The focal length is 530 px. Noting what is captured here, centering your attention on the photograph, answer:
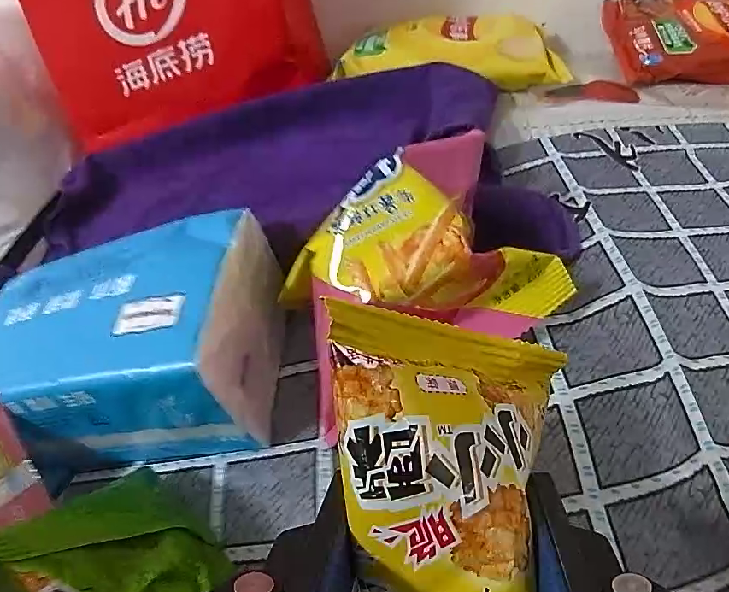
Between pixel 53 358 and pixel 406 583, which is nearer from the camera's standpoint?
pixel 406 583

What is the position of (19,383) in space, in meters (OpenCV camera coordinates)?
(-0.133, 0.028, 0.168)

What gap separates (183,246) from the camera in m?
0.193

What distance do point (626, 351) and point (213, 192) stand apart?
284 mm

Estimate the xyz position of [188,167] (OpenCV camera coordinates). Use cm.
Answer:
(-14.3, -10.5, 40.1)

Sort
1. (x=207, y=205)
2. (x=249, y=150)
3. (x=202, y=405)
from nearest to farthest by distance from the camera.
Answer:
(x=202, y=405)
(x=207, y=205)
(x=249, y=150)

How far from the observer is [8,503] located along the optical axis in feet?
0.512

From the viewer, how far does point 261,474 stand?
177mm

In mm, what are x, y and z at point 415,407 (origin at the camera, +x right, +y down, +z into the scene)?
(9, 20, 93)

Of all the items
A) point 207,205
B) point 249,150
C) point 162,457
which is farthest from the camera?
point 249,150

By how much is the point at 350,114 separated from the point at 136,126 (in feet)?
0.642

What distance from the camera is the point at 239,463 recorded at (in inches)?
7.21

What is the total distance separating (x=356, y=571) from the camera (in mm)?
91

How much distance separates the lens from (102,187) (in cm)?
41.1

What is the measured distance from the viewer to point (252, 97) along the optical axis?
1.298 ft

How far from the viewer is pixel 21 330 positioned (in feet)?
0.618

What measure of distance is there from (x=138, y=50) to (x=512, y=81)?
29.9 cm

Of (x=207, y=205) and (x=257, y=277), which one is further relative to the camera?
(x=207, y=205)

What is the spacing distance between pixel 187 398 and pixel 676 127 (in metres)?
0.307

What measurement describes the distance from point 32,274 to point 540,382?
233 mm

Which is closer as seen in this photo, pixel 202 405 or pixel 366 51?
pixel 202 405

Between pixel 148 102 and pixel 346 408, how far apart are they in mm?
406

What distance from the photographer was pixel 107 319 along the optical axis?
0.173m
